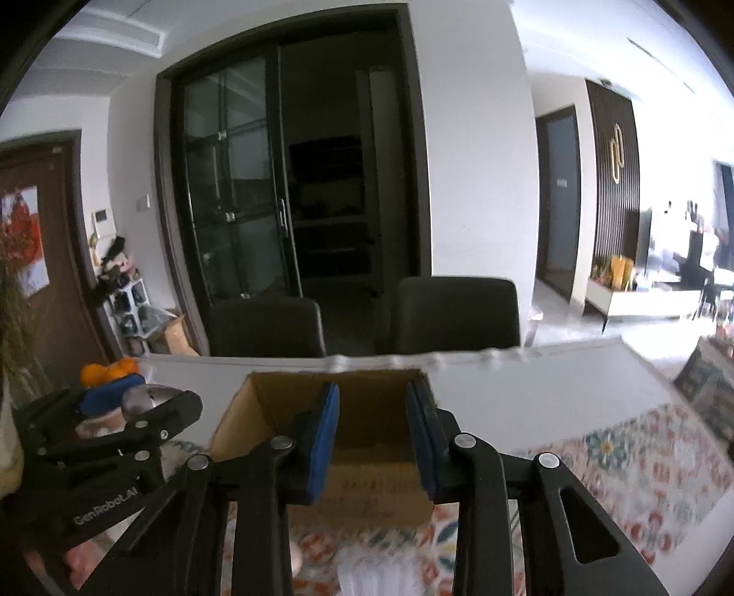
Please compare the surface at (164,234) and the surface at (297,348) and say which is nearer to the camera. the surface at (297,348)
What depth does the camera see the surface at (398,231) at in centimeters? ~154cm
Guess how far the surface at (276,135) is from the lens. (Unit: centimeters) ~121cm
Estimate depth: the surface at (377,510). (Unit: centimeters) ~25cm
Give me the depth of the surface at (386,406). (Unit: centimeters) ~36cm
